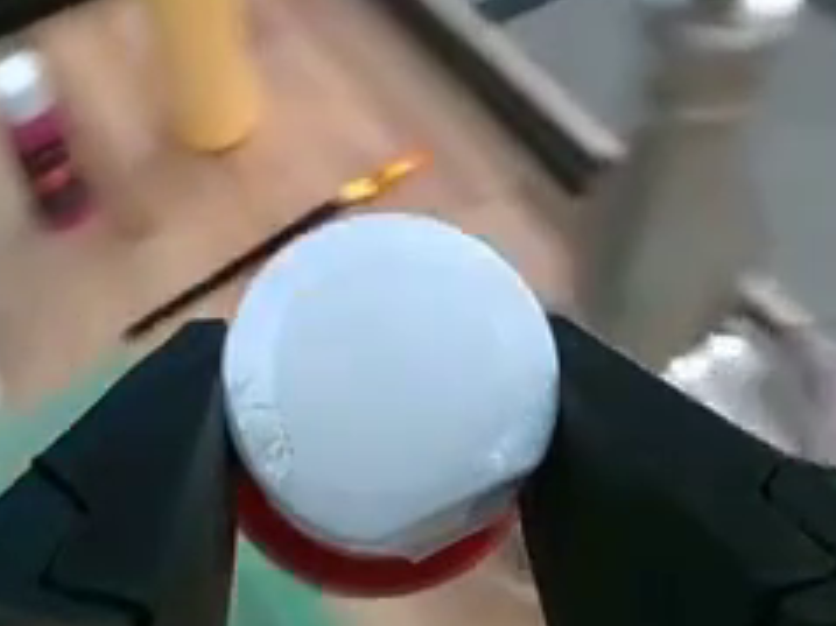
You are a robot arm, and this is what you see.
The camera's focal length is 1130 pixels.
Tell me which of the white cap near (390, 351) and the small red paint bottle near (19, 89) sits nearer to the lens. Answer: Closer: the white cap
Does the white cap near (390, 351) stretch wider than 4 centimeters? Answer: No.
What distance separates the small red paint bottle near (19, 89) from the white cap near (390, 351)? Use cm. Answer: About 46.7 centimeters, straight-line.
